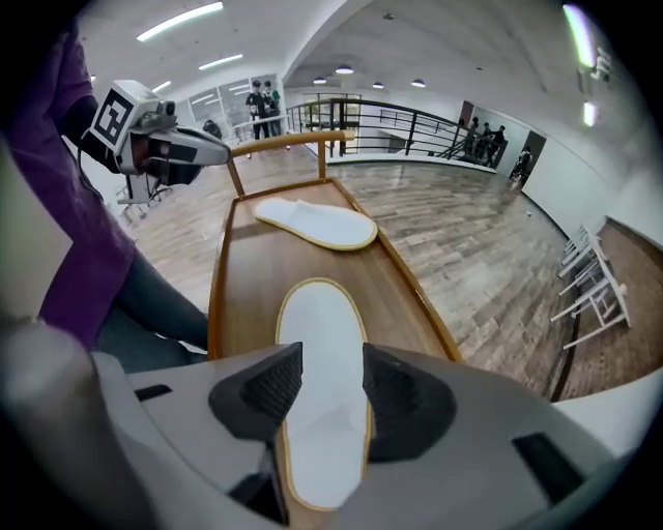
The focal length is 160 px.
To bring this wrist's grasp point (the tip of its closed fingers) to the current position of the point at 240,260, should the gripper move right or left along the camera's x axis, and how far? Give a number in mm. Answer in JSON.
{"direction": "left", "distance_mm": 148}

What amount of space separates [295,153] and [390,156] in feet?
6.268

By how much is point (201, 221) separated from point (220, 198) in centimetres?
50.9

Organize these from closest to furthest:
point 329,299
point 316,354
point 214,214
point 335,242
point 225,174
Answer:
point 316,354, point 329,299, point 335,242, point 214,214, point 225,174

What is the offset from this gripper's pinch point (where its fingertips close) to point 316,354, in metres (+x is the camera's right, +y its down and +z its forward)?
(-0.008, 0.040, 0.054)

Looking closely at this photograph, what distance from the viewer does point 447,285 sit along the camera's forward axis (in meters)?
0.968

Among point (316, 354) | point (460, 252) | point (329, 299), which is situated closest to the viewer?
point (316, 354)

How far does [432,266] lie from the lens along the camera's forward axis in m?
1.065

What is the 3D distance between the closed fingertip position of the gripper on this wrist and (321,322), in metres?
0.067

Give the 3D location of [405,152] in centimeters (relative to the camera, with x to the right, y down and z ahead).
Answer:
(145.8, -226.7, 243.8)

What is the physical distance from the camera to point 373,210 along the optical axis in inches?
58.17

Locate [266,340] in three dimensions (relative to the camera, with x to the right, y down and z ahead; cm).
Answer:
(-7.8, 8.7, 17.8)

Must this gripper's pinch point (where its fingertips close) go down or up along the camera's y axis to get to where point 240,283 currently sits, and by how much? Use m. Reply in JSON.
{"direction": "up", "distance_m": 0.033}

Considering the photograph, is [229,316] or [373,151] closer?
[229,316]

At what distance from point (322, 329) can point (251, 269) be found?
154 mm

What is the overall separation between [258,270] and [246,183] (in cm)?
247.9

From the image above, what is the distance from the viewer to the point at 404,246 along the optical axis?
1181 mm

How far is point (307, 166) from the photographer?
7.541 feet

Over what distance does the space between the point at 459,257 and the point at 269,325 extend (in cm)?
151.2

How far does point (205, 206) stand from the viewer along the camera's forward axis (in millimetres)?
1734

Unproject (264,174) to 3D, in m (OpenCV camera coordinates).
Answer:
(-1.050, -1.539, 2.189)

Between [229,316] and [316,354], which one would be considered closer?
[316,354]

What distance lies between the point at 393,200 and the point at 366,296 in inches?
68.60

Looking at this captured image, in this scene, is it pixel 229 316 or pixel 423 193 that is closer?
pixel 229 316

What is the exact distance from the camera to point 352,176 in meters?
1.984

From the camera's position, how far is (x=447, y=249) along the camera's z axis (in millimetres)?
1163

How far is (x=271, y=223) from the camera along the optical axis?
12.07 inches
